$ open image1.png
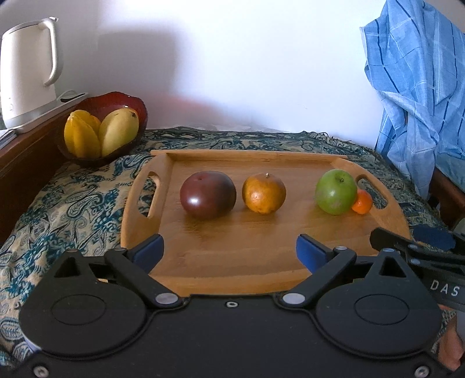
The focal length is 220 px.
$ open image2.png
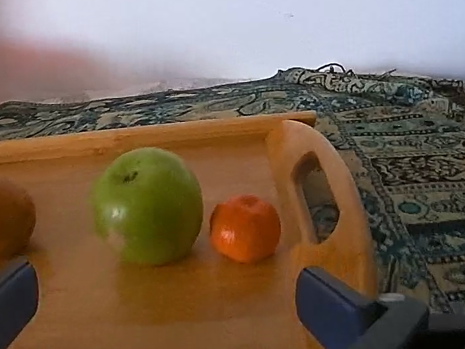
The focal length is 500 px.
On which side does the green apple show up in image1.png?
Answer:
right
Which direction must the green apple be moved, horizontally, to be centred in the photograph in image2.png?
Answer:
right
